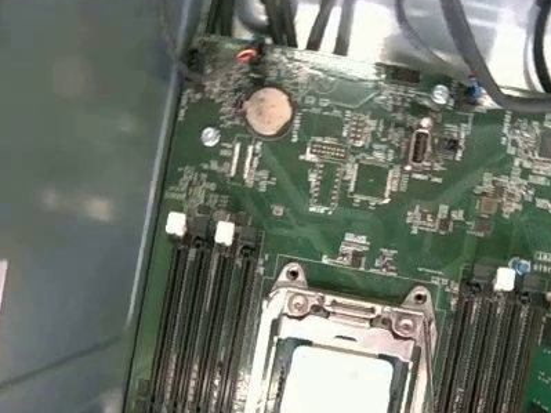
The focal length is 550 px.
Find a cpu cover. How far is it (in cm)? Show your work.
Location: (348, 317)
Edge pixels: (251, 377), (433, 383)
Size in the image = √((433 - 251)² + (383 - 377)²) = 182 px
Actual size ≈ 7.8 cm
Distance = focal length × actual size / size in the image = 550 × 7.8 / 182 = 23.6 cm
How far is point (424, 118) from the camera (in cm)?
22.8
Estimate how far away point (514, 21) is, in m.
0.246
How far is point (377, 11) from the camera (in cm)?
24.9
